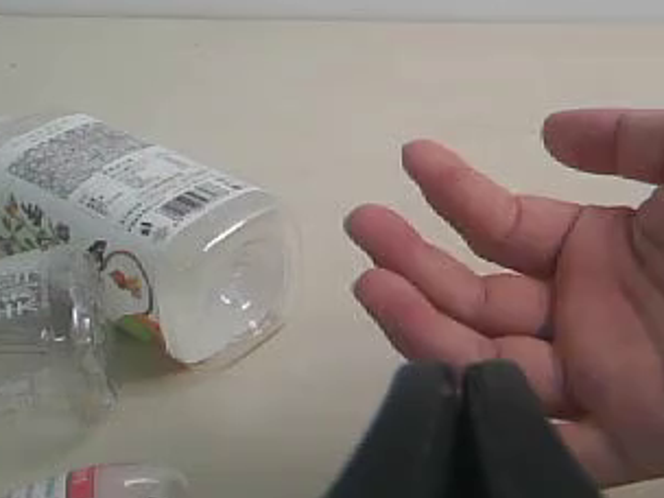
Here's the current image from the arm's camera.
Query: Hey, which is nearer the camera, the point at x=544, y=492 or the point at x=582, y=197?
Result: the point at x=544, y=492
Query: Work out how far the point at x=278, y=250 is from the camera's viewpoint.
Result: about 15.6 in
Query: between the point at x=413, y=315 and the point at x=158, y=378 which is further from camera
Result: the point at x=158, y=378
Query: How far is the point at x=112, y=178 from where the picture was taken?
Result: about 14.2 in
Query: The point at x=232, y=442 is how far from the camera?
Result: about 15.7 in
